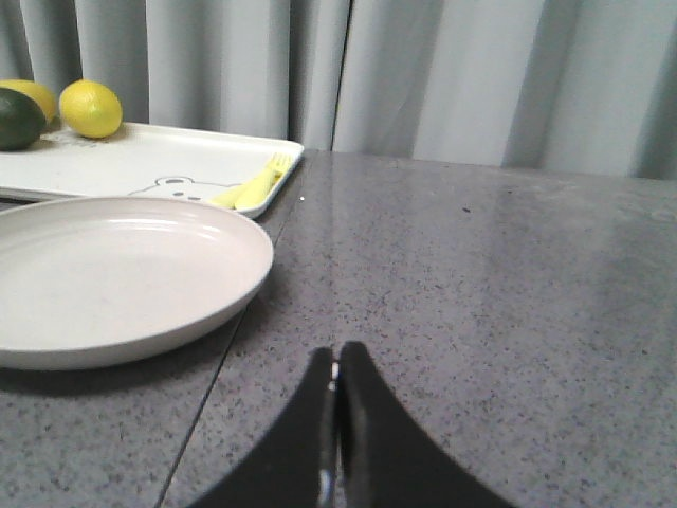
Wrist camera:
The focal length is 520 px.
[request] Work out how far left or right the plate near 111,280 is from the claw.
[reply] Left: 14.5 cm
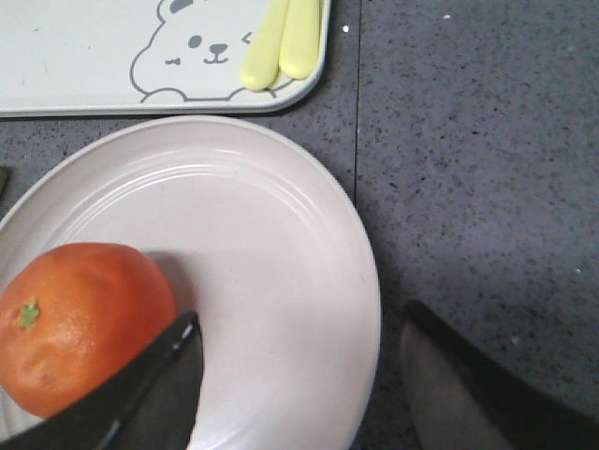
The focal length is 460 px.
[request] Work out how far left or right the orange is from the claw.
[reply] Left: 8.0 cm
